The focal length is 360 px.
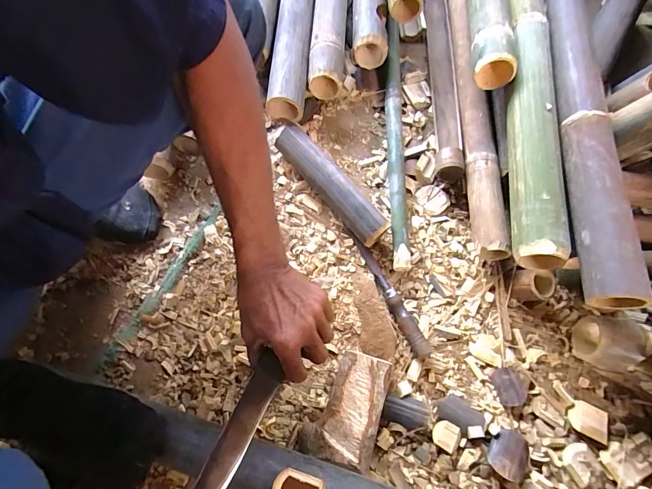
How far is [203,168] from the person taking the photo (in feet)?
2.09

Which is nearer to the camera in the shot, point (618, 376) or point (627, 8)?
point (618, 376)

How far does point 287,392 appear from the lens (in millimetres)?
518

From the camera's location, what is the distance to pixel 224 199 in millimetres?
367

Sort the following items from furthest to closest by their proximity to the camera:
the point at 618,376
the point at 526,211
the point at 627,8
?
1. the point at 627,8
2. the point at 618,376
3. the point at 526,211

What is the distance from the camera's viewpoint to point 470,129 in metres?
0.62

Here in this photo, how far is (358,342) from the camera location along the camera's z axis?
1.796 ft

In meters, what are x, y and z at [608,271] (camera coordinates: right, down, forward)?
(0.331, 0.032, 0.422)

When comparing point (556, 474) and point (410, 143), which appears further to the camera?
point (410, 143)

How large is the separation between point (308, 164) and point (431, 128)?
259mm

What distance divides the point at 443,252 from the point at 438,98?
0.31m

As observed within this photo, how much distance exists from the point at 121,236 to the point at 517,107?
25.30 inches

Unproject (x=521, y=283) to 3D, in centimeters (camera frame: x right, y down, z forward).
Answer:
(29.5, 5.9, 54.2)

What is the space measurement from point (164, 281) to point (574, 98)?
678mm

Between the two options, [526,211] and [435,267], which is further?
[435,267]

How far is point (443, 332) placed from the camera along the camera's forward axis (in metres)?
0.55

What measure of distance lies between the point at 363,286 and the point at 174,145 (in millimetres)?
383

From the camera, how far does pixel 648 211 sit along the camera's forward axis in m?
0.59

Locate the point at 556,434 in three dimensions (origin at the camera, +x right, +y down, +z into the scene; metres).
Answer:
(0.324, 0.266, 0.502)

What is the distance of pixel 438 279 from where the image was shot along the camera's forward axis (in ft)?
1.93

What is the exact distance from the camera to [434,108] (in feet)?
2.28

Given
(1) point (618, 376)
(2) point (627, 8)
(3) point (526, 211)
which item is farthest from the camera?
(2) point (627, 8)

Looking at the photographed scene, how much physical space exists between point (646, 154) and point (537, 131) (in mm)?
366
